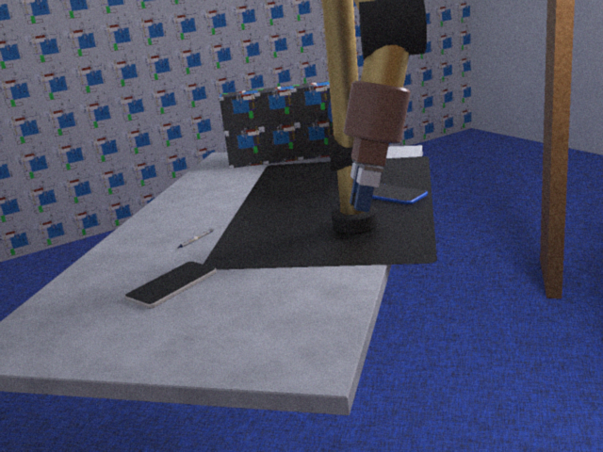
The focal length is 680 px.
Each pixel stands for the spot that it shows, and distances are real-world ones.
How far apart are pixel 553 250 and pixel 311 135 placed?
1.423m

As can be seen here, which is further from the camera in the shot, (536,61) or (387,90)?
(536,61)

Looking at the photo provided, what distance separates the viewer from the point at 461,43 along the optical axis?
17.353 ft

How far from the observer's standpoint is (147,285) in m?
1.207

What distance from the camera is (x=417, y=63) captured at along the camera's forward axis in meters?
5.119

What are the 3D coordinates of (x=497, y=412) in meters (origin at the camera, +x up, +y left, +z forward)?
(-0.613, -0.640, 2.232)

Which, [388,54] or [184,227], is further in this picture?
[184,227]

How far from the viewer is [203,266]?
4.137 ft

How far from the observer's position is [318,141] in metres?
1.861

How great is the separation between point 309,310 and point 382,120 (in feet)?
1.234

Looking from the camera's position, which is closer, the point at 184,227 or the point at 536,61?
the point at 184,227

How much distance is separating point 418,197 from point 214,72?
3057mm

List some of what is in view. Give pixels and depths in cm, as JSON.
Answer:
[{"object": "box", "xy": [276, 124], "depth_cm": 183.6}]

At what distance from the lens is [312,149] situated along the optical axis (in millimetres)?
1867

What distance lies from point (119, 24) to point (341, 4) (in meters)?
3.076

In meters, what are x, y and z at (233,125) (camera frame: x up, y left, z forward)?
(0.269, 0.183, 1.829)

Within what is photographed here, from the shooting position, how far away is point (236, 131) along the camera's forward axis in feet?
6.020

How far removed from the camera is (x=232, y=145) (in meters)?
1.848
